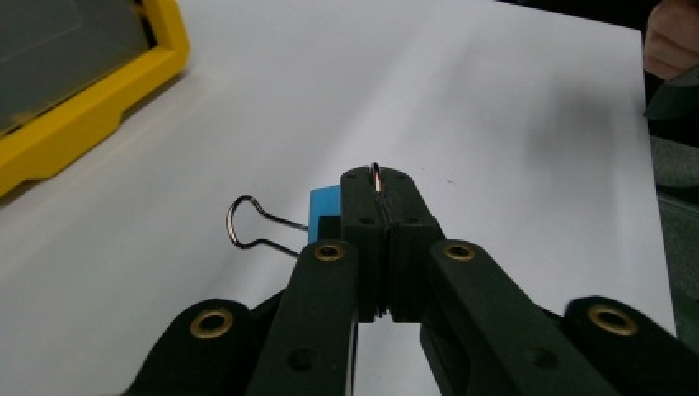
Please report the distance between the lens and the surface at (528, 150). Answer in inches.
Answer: approx. 9.6 inches
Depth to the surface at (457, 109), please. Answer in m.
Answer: approx. 0.266 metres
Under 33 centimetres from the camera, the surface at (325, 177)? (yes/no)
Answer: yes
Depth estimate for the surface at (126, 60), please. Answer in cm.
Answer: approx. 23.2 centimetres
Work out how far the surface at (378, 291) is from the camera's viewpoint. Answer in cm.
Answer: approx. 8.8 centimetres
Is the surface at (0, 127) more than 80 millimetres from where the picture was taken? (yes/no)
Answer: yes
